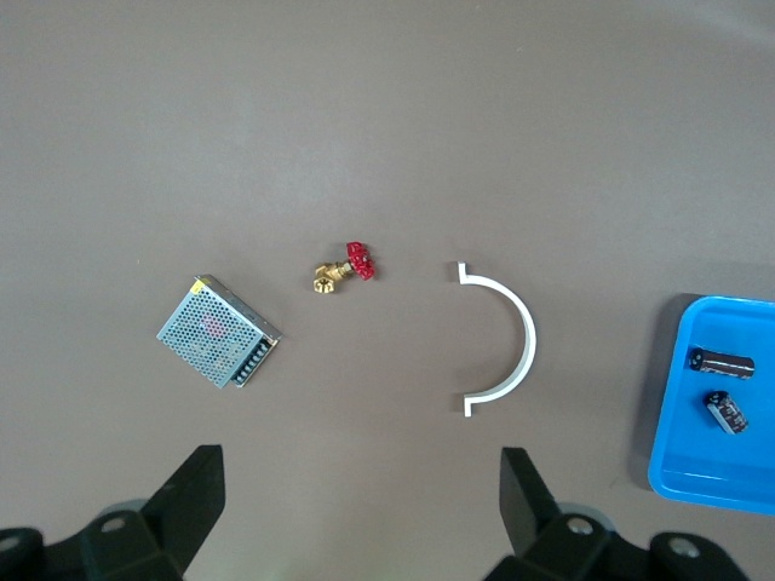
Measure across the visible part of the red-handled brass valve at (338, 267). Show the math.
Real span: about 7.5 cm
Edge pixels: (315, 276), (369, 257)
Span in the image = sqrt((369 - 315)^2 + (276 - 257)^2) = 57 px
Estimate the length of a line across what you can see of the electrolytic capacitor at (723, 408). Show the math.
Real span: about 6.0 cm
Edge pixels: (711, 392), (741, 432)
Span in the image = sqrt((741 - 711)^2 + (432 - 392)^2) = 50 px
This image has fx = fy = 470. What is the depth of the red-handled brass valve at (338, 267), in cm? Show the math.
Depth = focal length * real span / span in the image = 470 * 7.5 / 57 = 61.8 cm
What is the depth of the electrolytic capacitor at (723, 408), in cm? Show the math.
Depth = focal length * real span / span in the image = 470 * 6.0 / 50 = 56.4 cm
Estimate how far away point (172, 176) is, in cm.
61.3
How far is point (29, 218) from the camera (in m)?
0.636
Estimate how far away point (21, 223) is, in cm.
63.8
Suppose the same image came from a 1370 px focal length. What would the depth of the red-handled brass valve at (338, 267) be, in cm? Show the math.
Depth = focal length * real span / span in the image = 1370 * 7.5 / 57 = 180.3 cm
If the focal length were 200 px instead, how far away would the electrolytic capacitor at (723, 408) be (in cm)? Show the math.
Depth = focal length * real span / span in the image = 200 * 6.0 / 50 = 24.0 cm
